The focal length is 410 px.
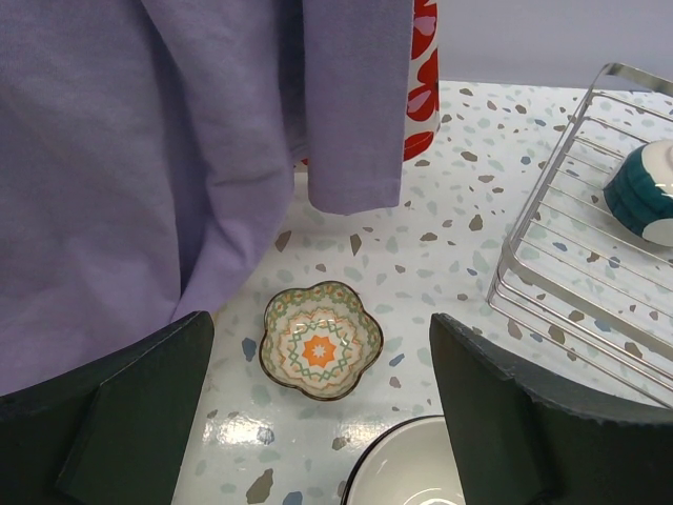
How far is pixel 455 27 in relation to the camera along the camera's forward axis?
0.548m

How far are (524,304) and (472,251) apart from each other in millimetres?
72

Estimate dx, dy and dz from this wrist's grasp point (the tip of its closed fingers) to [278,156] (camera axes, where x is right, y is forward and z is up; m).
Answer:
(-0.031, 0.101, 0.085)

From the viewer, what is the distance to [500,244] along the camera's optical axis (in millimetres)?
435

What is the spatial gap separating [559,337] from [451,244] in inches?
5.30

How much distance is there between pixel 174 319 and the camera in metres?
0.300

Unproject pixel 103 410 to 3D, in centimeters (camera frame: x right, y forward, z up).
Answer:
(-4.6, 7.9, -3.0)

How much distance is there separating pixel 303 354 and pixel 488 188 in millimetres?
288

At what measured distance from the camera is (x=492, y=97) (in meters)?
0.567

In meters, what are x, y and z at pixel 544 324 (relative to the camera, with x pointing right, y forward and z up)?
(0.191, 0.388, -0.065)

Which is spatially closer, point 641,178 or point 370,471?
point 370,471

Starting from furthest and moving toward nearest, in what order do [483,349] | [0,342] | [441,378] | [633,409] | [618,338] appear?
1. [618,338]
2. [0,342]
3. [441,378]
4. [483,349]
5. [633,409]

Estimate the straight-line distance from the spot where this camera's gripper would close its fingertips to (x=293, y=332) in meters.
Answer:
0.219

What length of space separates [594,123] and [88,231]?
603mm

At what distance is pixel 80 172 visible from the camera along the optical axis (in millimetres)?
216

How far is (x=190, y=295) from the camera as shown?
29.7cm

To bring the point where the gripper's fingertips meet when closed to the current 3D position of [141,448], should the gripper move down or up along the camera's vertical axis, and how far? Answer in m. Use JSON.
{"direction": "down", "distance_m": 0.020}

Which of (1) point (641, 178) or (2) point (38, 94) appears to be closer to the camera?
(2) point (38, 94)

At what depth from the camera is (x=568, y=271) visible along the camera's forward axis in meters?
0.420

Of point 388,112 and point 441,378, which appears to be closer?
point 441,378

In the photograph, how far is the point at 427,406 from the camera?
1.118ft

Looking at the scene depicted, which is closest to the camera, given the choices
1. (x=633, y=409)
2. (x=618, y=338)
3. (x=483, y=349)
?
(x=633, y=409)

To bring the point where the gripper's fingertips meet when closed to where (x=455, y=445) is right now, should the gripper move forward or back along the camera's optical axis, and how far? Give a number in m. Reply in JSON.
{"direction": "back", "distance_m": 0.031}

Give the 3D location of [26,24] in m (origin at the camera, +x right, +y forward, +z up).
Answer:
(-0.128, 0.165, 0.093)

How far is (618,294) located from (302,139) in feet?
1.166

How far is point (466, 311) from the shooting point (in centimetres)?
39.0
